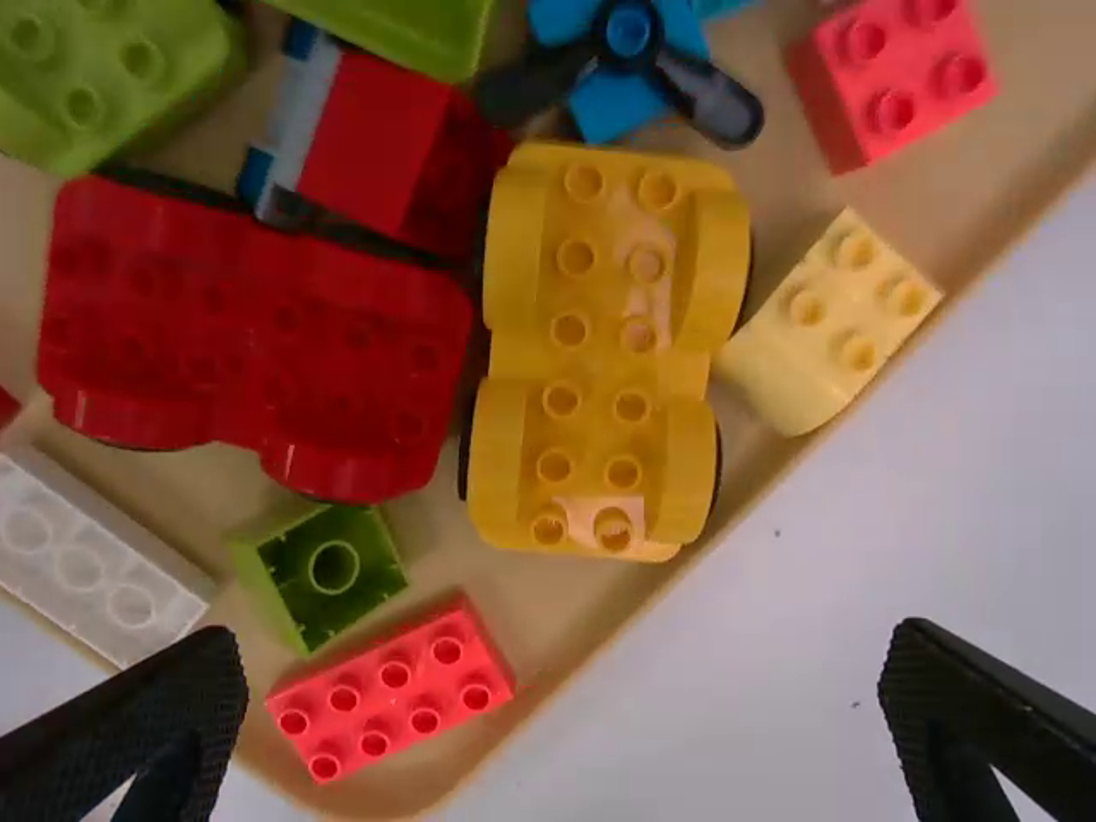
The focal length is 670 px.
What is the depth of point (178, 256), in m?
0.144
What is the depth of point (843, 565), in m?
0.192
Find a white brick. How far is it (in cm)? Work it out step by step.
Position in the image: (95, 555)
Edges: (43, 613), (119, 510)
Size in pixels = sqrt((119 - 43)**2 + (613 - 510)**2) = 128 px
Physical size ~ 3.4 cm
Depth = focal length * physical size / size in pixels = 670 * 3.4 / 128 = 17.8 cm
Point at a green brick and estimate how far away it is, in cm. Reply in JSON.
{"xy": [321, 574], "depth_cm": 17.1}
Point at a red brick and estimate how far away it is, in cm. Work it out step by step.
Position in the image: (391, 690)
Edges: (293, 742), (492, 644)
Size in pixels = sqrt((492 - 293)**2 + (742 - 644)**2) = 222 px
Physical size ~ 6.4 cm
Depth = focal length * physical size / size in pixels = 670 * 6.4 / 222 = 19.3 cm
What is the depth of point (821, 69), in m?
0.146
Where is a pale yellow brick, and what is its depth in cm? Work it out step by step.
Position in the image: (838, 327)
Edges: (754, 409), (896, 251)
Size in pixels = sqrt((896 - 754)**2 + (409 - 251)**2) = 212 px
Physical size ~ 4.8 cm
Depth = focal length * physical size / size in pixels = 670 * 4.8 / 212 = 15.2 cm
